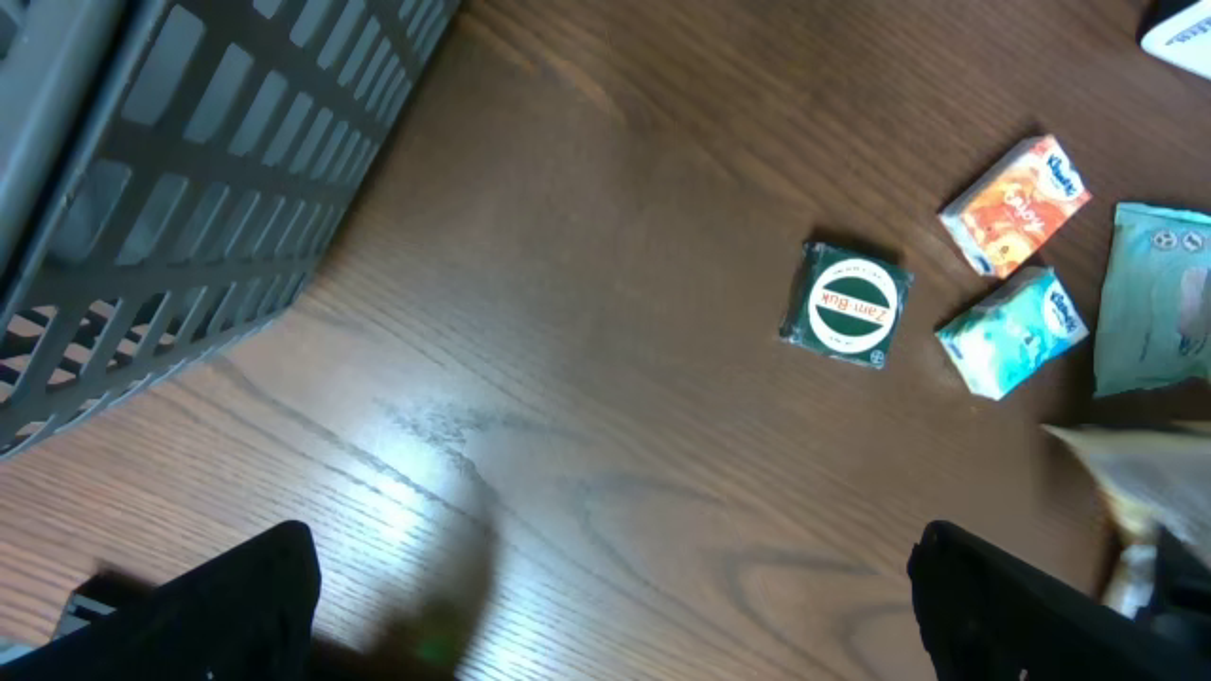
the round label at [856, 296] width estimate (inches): 2.1
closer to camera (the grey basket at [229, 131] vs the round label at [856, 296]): grey basket
